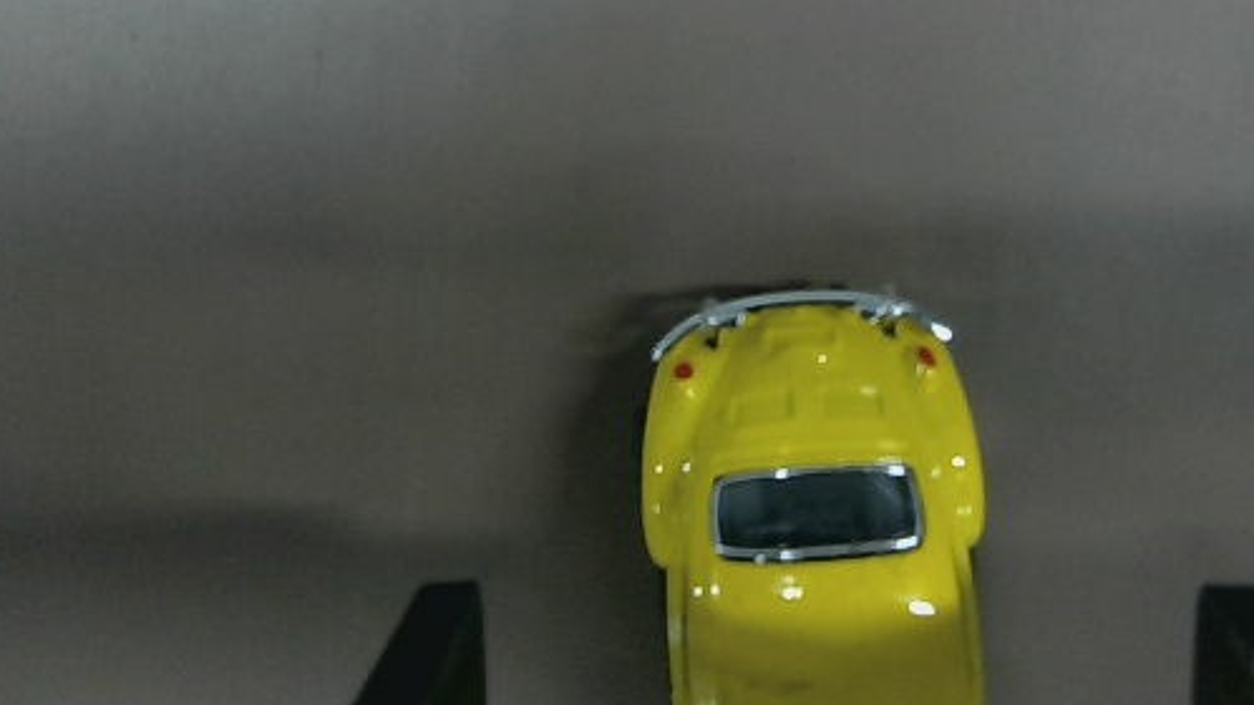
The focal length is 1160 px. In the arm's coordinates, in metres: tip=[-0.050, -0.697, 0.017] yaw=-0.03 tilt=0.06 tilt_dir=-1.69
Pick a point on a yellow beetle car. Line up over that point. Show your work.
Yellow beetle car: pixel (812, 462)
Spot straight below the gripper: (827, 613)
Offset right in the picture ≈ -0.003 m
Offset up in the picture ≈ 0.028 m
Picture right, in the arm's axes = (cos(yaw), sin(yaw)) = (cos(-0.03), sin(-0.03)) = (1.000, -0.030)
Picture up, in the arm's axes = (-sin(yaw), cos(yaw)) = (0.030, 1.000)
Move = offset right × picture right + offset up × picture up = -0.003 × (1.000, -0.030) + 0.028 × (0.030, 1.000) = (-0.002, 0.028) m
New position = tip + move = (-0.050, -0.697) + (-0.002, 0.028) = (-0.052, -0.669) m
Length of the move = √((-0.002)² + 0.028²) = 0.028 m
Lined up to begin with (within 0.02 m)? 0.028 ≥ 0.02, so no
